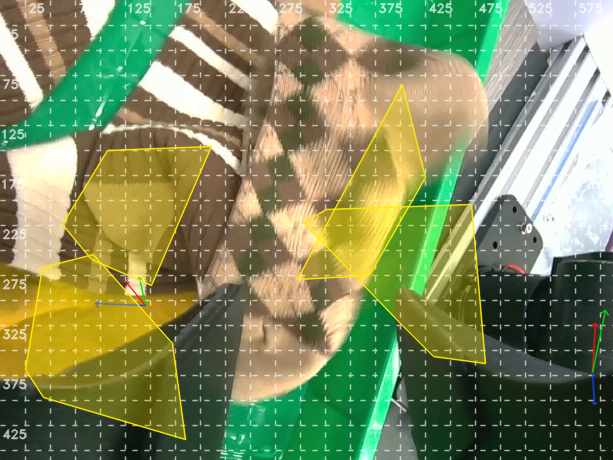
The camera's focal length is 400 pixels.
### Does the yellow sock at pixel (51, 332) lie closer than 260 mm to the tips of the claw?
yes

